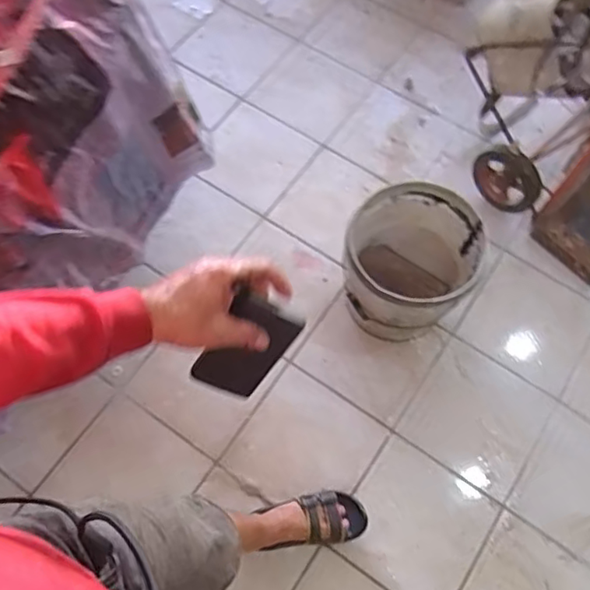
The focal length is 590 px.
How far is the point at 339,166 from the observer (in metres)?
1.68

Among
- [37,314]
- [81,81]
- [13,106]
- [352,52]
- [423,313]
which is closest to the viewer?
[37,314]

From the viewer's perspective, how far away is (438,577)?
1274 mm

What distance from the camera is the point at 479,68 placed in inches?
59.86

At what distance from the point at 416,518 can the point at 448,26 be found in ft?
5.10

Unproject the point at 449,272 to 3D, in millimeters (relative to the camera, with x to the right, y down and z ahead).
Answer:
(366, -54, 1403)

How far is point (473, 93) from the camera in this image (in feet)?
6.01

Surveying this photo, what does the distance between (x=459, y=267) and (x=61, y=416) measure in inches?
39.27

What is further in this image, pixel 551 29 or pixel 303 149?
pixel 303 149

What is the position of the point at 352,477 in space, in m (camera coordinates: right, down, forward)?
(0.130, 0.413, 1.339)

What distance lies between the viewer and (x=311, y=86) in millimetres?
1801

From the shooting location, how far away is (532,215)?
5.199ft

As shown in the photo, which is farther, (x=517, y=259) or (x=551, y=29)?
(x=517, y=259)

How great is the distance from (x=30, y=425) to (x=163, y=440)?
306 mm

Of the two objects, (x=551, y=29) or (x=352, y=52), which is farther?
(x=352, y=52)

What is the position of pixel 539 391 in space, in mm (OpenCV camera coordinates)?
(583, 230, 1413)

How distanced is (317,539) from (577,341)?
841mm

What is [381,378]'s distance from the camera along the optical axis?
1440 millimetres

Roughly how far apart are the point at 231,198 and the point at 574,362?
3.275ft

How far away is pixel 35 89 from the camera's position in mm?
827

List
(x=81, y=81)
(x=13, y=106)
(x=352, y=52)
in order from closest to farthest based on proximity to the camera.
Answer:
(x=13, y=106)
(x=81, y=81)
(x=352, y=52)

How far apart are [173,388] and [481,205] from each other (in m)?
0.96

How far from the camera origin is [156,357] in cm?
143.5
